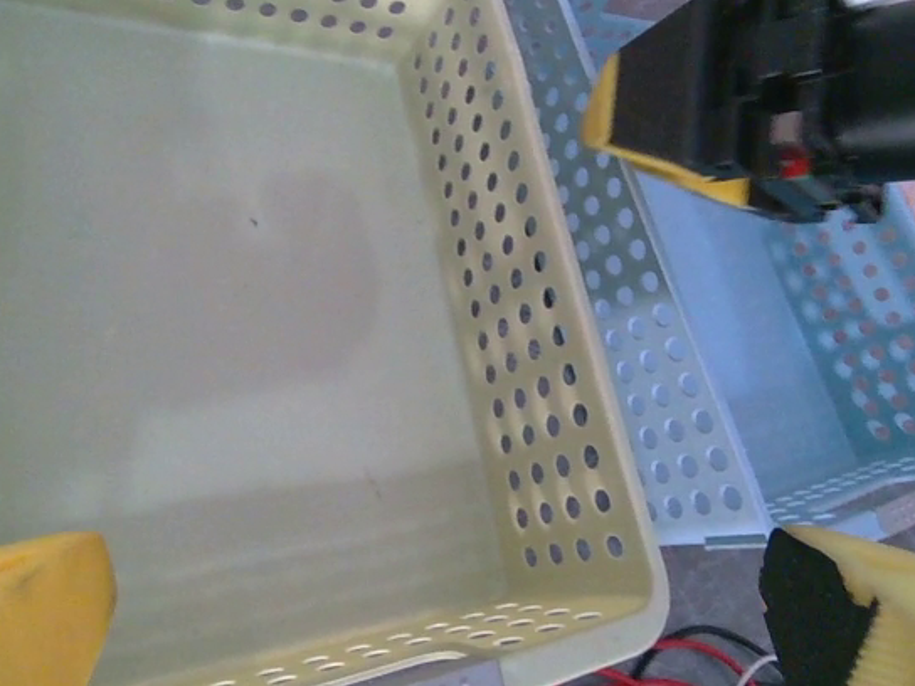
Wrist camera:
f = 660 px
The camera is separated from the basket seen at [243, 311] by 261mm.
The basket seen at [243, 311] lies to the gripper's left.
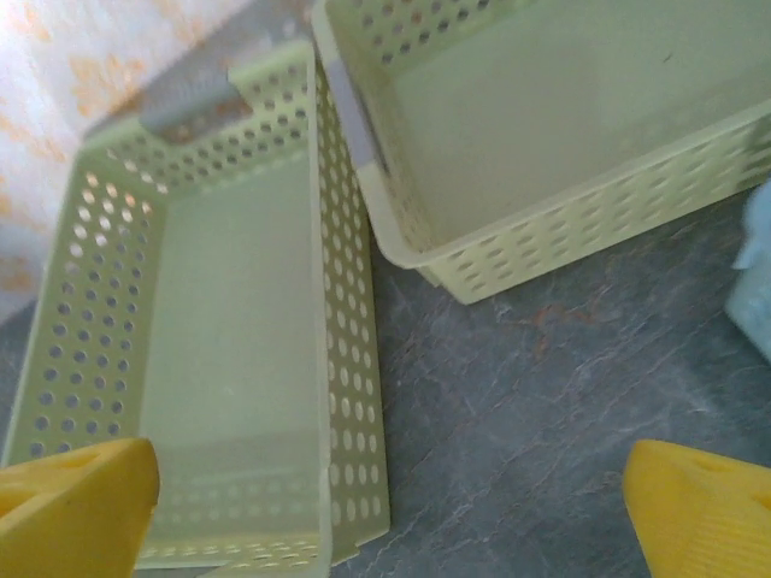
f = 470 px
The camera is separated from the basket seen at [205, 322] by 346mm.
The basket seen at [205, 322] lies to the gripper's left.
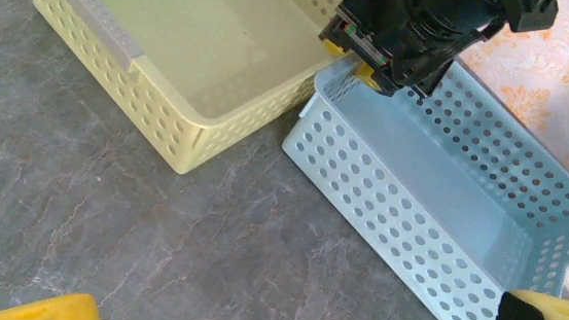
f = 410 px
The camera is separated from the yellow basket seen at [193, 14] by 403mm.
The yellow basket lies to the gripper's left.
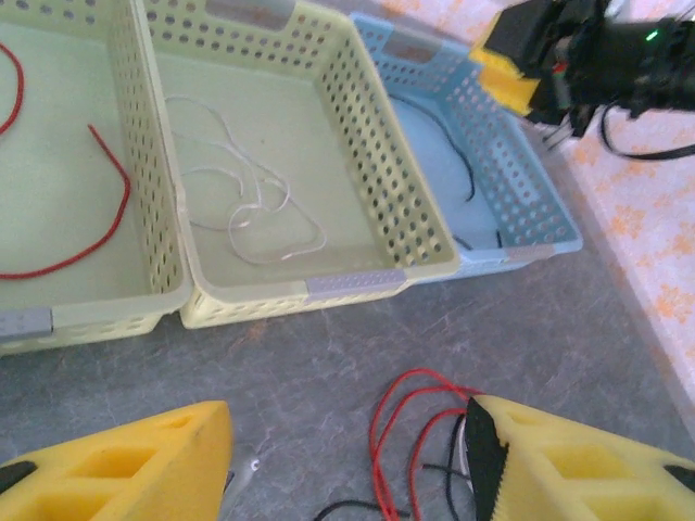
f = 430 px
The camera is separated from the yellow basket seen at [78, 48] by 353mm.
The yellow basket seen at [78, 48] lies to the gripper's left.
